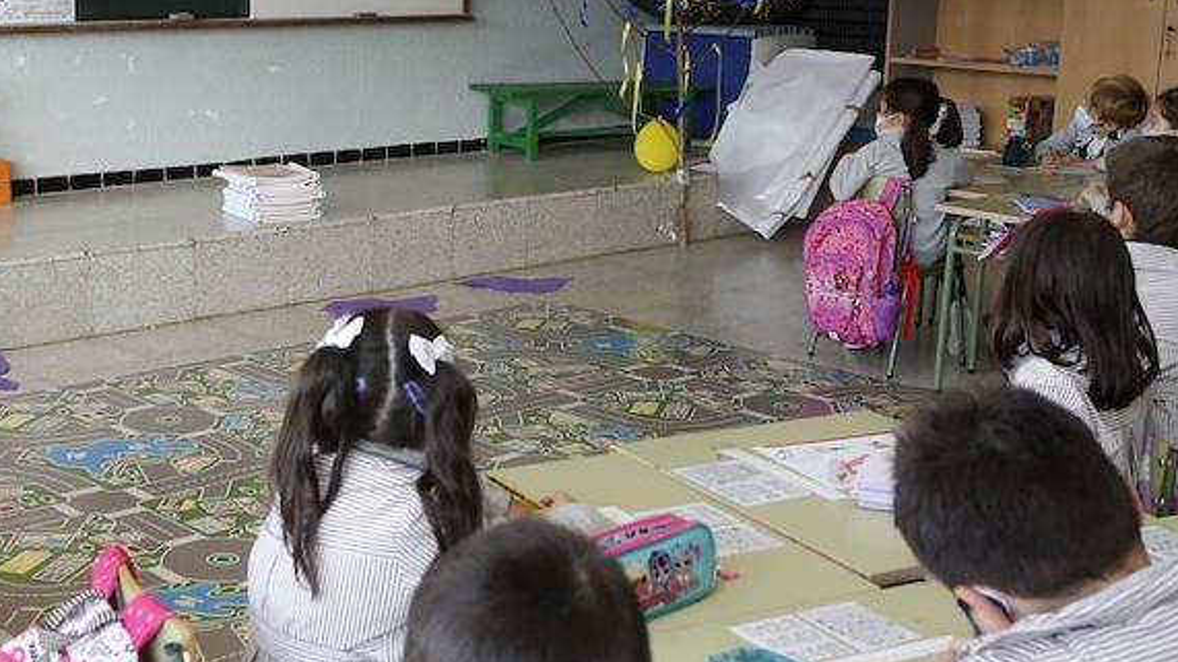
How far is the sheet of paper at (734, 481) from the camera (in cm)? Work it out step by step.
Endpoints: (672, 472), (812, 493)
Real size: about 22.4 cm
Size in the image = sqrt((812 - 672)^2 + (493 - 472)^2) = 142 px
Focal length: about 1680 px
Depth = focal length * real size / size in the image = 1680 * 22.4 / 142 = 265.0 cm
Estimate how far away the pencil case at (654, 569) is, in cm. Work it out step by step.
Endpoints: (639, 515), (695, 604)
Real size: about 13.5 cm
Size in the image = sqrt((695 - 639)^2 + (604 - 515)^2) = 105 px
Depth = focal length * real size / size in the image = 1680 * 13.5 / 105 = 216.0 cm
